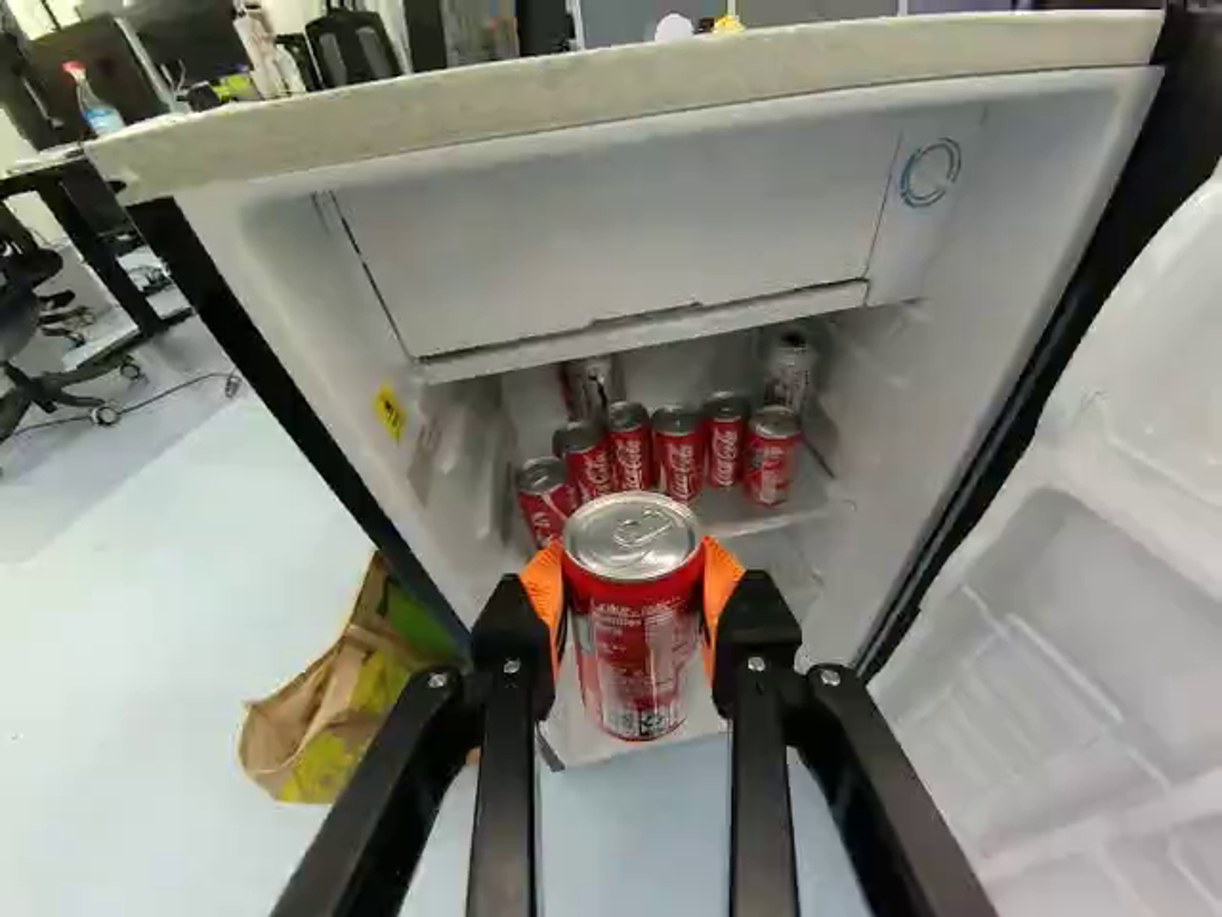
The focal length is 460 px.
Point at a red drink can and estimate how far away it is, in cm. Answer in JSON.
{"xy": [634, 553], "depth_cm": 17.1}
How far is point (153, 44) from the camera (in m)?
1.531
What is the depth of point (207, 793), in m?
0.716
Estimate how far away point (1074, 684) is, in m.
0.254
